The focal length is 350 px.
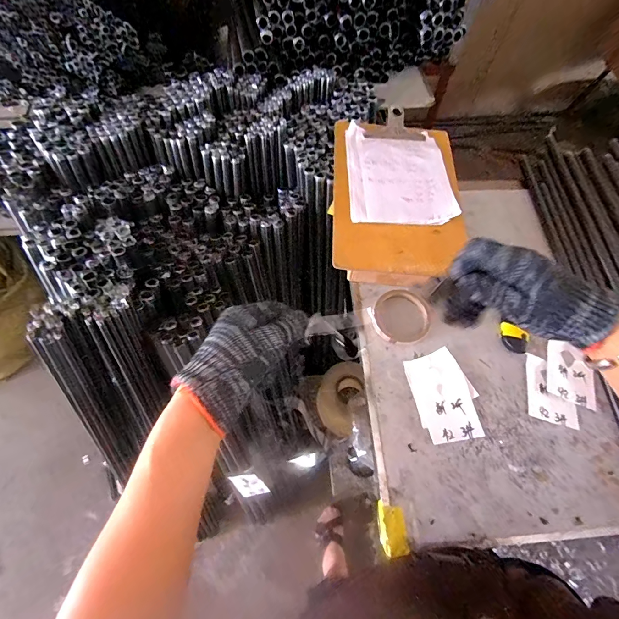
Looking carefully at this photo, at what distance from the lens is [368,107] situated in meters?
0.728

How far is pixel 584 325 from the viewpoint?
0.932 feet

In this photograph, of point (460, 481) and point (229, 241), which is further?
point (229, 241)

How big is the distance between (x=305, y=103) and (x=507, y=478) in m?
0.759

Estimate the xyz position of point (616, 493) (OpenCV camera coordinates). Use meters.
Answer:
(0.411, 0.246, 0.472)

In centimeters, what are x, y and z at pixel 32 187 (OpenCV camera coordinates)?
(-53.0, -23.3, 67.3)

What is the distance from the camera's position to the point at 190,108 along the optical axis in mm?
704

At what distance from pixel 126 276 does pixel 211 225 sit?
0.189 metres

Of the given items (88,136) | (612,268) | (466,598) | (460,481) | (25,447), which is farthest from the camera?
(25,447)

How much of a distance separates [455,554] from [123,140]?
0.869 m

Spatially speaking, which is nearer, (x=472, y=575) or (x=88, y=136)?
(x=472, y=575)

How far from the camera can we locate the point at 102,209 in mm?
669

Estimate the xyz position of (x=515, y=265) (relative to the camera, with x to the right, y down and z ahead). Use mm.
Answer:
(175, -37, 299)

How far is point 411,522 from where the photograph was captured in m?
0.448

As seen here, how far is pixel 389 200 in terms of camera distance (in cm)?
52.5

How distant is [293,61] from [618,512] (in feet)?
3.160

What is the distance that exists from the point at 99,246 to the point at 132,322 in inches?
6.88

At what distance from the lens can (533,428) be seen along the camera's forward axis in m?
0.505

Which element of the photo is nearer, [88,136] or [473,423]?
[473,423]

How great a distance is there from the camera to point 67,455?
128.6 centimetres

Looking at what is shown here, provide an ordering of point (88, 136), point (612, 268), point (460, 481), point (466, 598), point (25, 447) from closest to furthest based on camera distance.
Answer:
point (466, 598)
point (460, 481)
point (612, 268)
point (88, 136)
point (25, 447)

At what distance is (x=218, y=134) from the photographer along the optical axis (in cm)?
71.3

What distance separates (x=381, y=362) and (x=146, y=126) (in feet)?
2.091
